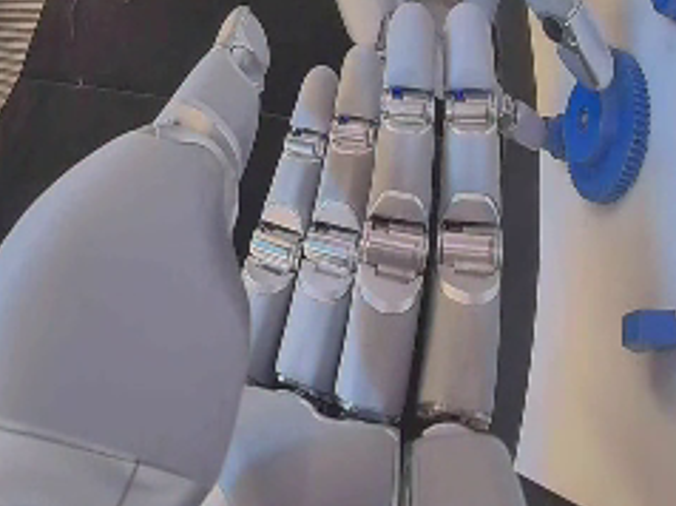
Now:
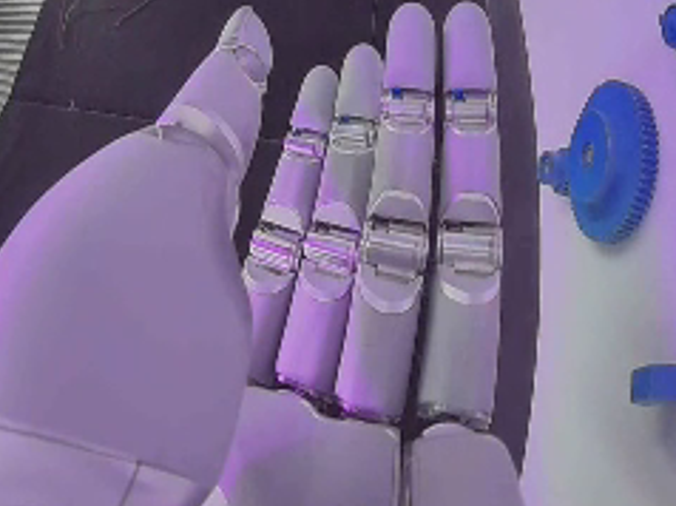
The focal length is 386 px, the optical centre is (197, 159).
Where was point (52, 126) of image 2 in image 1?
[63, 101]
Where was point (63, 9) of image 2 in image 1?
out of view
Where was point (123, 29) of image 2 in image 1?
[133, 5]
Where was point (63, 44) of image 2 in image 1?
[74, 20]
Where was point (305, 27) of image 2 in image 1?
[314, 2]
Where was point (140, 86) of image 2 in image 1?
[151, 61]
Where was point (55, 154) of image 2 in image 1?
[66, 129]
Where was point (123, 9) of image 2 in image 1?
out of view
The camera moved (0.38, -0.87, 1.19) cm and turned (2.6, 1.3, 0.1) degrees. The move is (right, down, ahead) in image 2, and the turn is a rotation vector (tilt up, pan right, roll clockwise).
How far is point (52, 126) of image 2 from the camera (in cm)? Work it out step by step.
In image 1: (63, 101)
Lens distortion: too large to triangulate
Depth by eye ≈ 99.1 cm
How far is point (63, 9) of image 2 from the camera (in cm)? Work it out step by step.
In image 1: out of view, so can't triangulate
Depth by eye ≈ 116.0 cm
